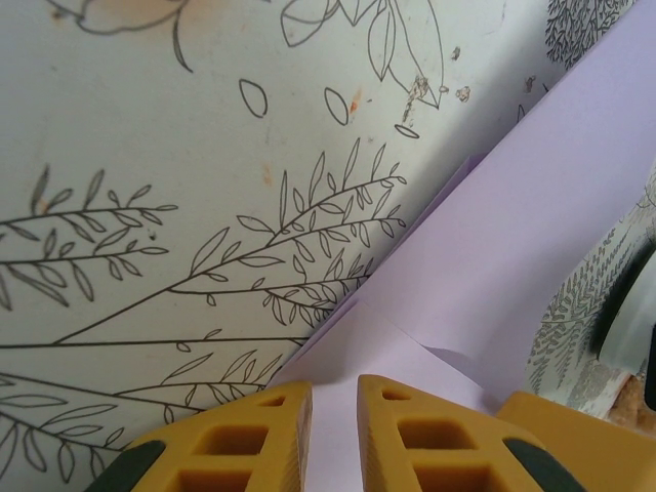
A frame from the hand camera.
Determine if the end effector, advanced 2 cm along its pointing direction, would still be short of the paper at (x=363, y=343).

Nope.

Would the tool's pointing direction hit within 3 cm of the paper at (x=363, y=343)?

Yep.

